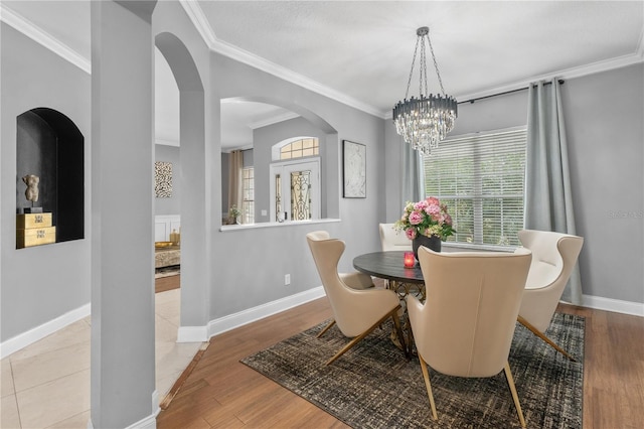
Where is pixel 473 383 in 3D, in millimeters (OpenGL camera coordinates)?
(991, -1103, -2041)

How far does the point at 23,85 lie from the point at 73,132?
0.68 meters

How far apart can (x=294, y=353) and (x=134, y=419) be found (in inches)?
45.9

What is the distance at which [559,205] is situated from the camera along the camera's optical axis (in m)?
3.54

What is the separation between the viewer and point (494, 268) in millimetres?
1495

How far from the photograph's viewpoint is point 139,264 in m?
1.61

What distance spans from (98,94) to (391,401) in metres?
2.27

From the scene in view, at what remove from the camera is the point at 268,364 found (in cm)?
232

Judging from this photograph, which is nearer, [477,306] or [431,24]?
[477,306]

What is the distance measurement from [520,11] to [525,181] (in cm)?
199

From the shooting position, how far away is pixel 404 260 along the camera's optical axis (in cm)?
266

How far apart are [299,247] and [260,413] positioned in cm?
214

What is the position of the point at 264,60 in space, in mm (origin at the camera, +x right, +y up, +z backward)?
(-604, 1603, -3256)

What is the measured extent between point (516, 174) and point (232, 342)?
385 cm

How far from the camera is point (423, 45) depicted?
2971 mm

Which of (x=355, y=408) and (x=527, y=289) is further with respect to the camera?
(x=527, y=289)

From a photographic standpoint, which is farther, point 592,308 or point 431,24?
point 592,308

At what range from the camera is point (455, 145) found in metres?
4.44

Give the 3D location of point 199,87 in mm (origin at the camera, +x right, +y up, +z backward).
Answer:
(-1045, 1088, -2664)

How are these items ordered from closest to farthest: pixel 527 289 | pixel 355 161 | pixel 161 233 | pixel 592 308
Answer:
pixel 527 289 < pixel 592 308 < pixel 355 161 < pixel 161 233

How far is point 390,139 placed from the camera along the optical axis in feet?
16.7

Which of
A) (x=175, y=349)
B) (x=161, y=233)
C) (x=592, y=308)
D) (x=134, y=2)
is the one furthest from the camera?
(x=161, y=233)

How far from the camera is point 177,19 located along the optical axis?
2.18 metres
